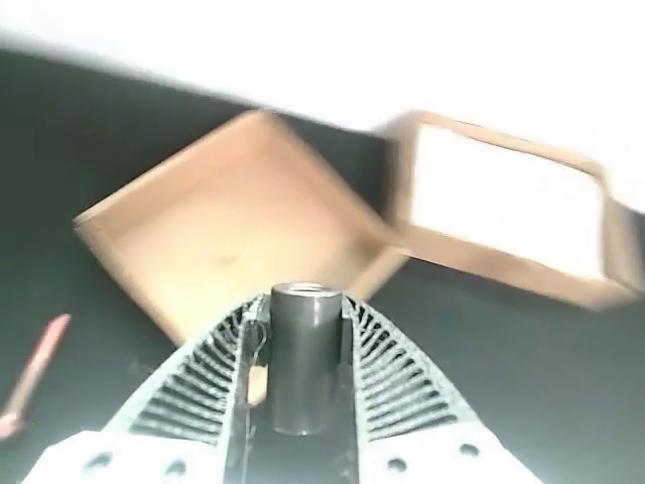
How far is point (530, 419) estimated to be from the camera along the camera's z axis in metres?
0.343

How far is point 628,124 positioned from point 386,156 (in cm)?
19.8

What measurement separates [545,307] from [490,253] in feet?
0.235

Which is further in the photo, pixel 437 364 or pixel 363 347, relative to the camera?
pixel 437 364

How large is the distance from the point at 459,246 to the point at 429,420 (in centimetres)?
29.6

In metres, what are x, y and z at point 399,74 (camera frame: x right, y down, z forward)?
(0.066, -0.129, 0.367)

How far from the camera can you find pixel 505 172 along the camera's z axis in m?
0.394

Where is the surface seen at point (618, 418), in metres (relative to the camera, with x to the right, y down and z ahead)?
(0.234, 0.143, 0.355)

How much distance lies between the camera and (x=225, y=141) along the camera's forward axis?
35.9 centimetres

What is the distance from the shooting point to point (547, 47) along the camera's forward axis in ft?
1.064

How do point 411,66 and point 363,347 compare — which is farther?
point 411,66

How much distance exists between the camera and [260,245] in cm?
35.7

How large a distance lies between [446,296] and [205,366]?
0.301 m

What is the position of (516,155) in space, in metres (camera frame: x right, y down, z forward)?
(0.176, -0.070, 0.406)

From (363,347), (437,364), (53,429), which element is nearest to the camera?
(363,347)

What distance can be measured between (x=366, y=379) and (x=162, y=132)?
1.136ft

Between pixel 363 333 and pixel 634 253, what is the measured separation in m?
0.416

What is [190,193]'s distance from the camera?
1.185 feet

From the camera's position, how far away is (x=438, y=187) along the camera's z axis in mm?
367

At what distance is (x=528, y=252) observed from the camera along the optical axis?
1.186 feet

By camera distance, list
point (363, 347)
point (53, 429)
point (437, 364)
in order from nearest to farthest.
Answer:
point (363, 347)
point (53, 429)
point (437, 364)

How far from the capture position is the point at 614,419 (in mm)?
354

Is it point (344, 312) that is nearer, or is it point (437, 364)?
point (344, 312)
